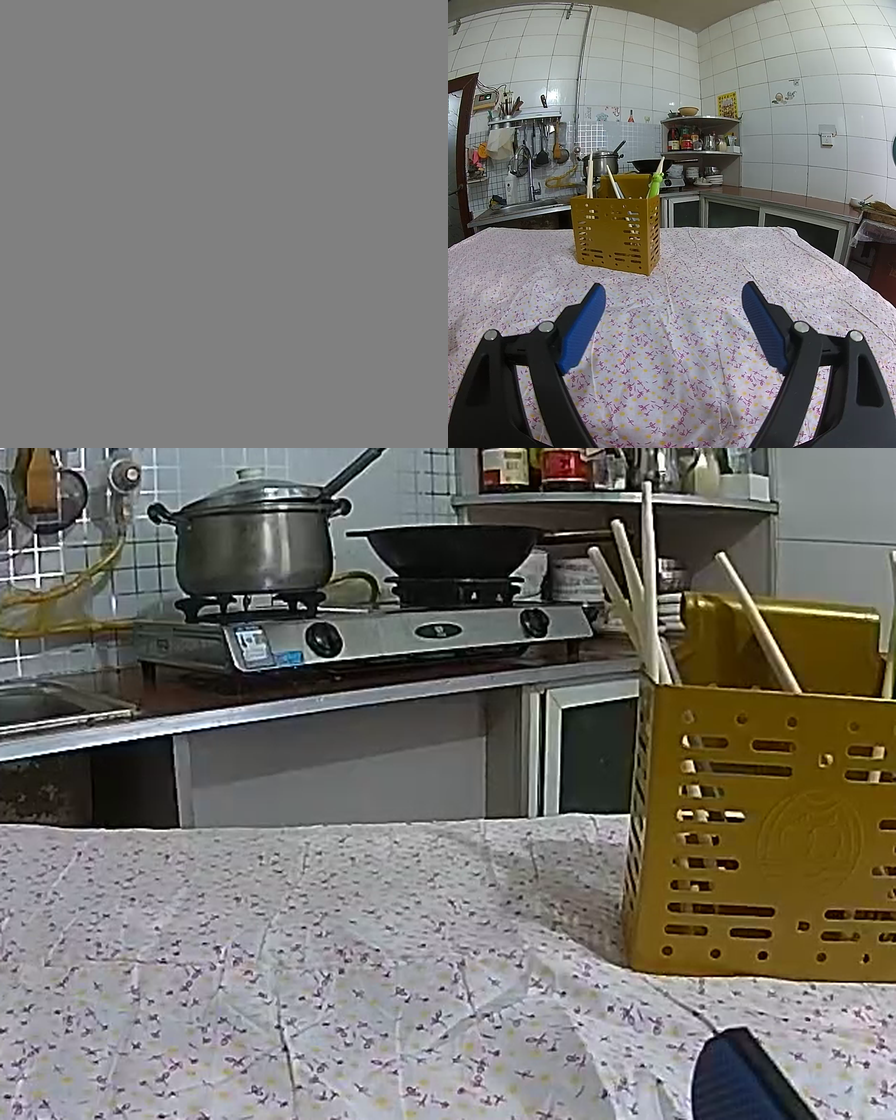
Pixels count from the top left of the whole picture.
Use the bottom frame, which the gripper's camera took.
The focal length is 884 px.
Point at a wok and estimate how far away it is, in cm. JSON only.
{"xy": [448, 552], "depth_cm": 147.1}
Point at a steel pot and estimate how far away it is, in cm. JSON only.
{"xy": [254, 544], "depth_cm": 125.9}
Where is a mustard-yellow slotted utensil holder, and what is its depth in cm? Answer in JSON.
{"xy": [797, 837], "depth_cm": 34.4}
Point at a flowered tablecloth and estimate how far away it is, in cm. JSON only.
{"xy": [297, 1031], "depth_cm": 34.0}
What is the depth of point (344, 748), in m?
1.247
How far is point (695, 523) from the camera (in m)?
1.966
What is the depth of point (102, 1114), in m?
0.283
